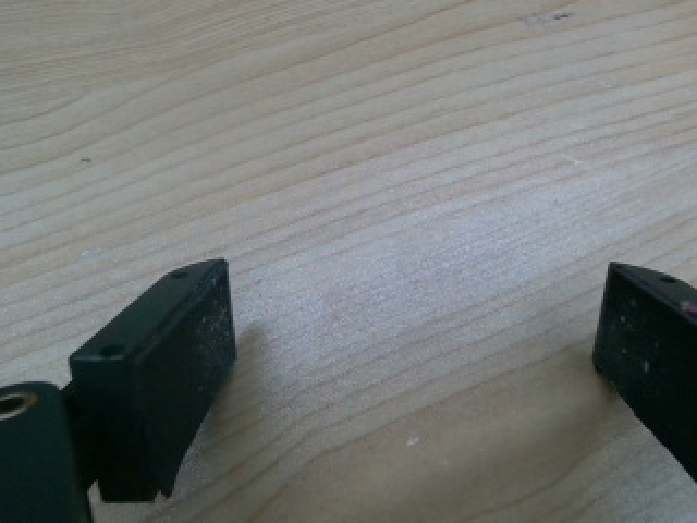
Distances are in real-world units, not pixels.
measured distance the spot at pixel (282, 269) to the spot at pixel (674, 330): 8.1 centimeters
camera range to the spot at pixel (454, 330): 10.7 centimeters
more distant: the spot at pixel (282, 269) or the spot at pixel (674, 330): The spot at pixel (282, 269)
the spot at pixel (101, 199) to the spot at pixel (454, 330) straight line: 9.6 centimeters
